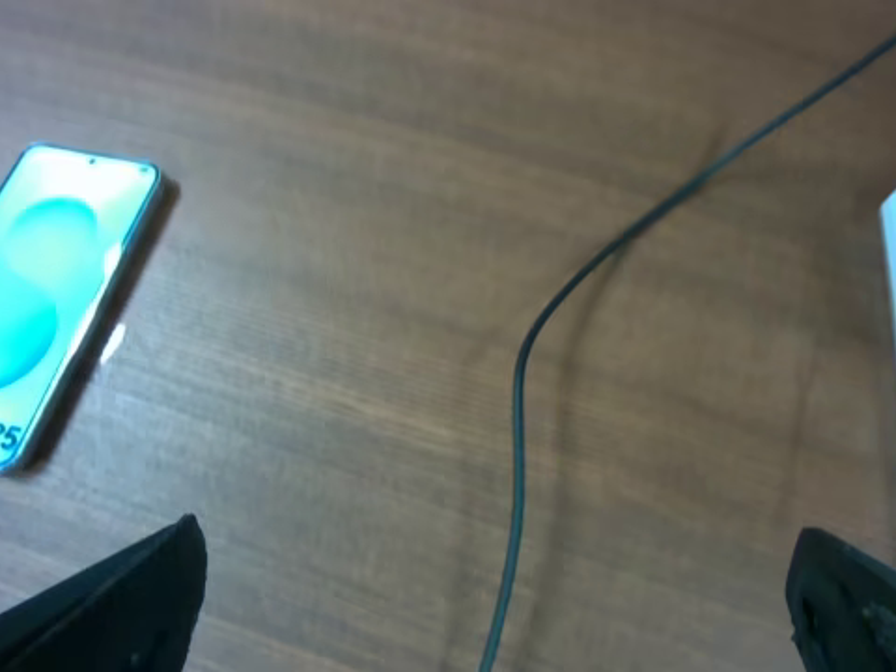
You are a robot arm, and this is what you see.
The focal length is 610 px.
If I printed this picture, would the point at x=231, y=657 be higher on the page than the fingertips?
No.

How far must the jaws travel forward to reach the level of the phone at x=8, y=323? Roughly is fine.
Approx. 15 centimetres.

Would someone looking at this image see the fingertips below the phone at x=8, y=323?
Yes.

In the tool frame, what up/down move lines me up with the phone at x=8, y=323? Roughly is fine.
Down: 3 centimetres.

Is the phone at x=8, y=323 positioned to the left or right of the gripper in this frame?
Left.

